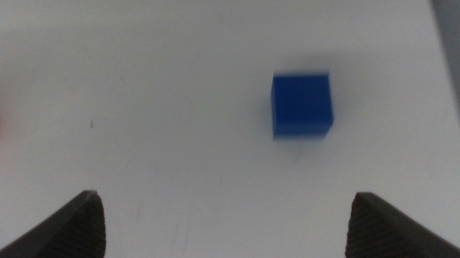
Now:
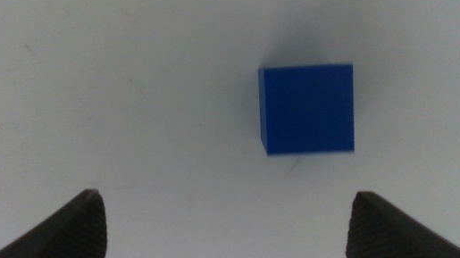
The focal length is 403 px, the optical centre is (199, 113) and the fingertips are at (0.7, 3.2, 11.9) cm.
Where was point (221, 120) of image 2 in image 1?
[246, 126]
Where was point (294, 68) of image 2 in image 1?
[292, 76]
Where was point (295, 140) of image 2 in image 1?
[294, 119]
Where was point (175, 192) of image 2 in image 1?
[210, 175]
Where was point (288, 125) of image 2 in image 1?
[289, 110]
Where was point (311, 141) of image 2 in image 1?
[305, 120]
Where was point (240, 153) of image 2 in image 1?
[259, 150]
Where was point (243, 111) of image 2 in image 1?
[261, 121]
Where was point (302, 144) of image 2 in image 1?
[299, 121]
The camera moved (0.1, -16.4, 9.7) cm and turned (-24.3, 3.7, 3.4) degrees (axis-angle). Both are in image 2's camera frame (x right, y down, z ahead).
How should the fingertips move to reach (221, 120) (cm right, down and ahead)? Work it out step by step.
Match in image 1: (246, 126)
Lens distortion: small
With the camera's turn undone = (246, 126) rotated by (24.3, -3.7, -3.4) degrees = (218, -55)
Parallax in y = -55 - 120 = -175 px
Pixels from centre = -55 - 113 = -168 px
Depth = (focal length * move down - pixels from centre * move ahead) / parallax = (403 * (-16.4) - (-168) * 9.7) / (-175) = (-6609.2 - (-1629.6)) / (-175) = -4979.6 / (-175) = 28.5 cm
Right of the camera = (x - centre x) * depth / focal length = (221 - 199) * 28.5 / 403 = 1.6 cm
Down from the camera = (y - centre y) * depth / focal length = (120 - 113) * 28.5 / 403 = 0.5 cm
From the fingertips = (right, down, depth) - fingertips = (1.6, 0.5, 28.5) - (0.7, 3.2, 11.9) = (0.9, -2.7, 16.6) cm
Between the fingers? no
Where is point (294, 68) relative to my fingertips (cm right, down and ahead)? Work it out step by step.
Match in image 1: (292, 76)
Lens distortion: small
With the camera's turn undone = (292, 76) rotated by (24.3, -3.7, -3.4) degrees = (268, -119)
Parallax in y = -119 - 68 = -187 px
Pixels from centre = -119 - 113 = -232 px
Depth = (focal length * move down - pixels from centre * move ahead) / parallax = (403 * (-16.4) - (-232) * 9.7) / (-187) = (-6609.2 - (-2250.4)) / (-187) = -4358.8 / (-187) = 23.3 cm
Right of the camera = (x - centre x) * depth / focal length = (294 - 199) * 23.3 / 403 = 5.5 cm
Down from the camera = (y - centre y) * depth / focal length = (68 - 113) * 23.3 / 403 = -2.6 cm
From the fingertips = (right, down, depth) - fingertips = (5.5, -2.6, 23.3) - (0.7, 3.2, 11.9) = (4.8, -5.8, 11.4) cm
Between the fingers? no
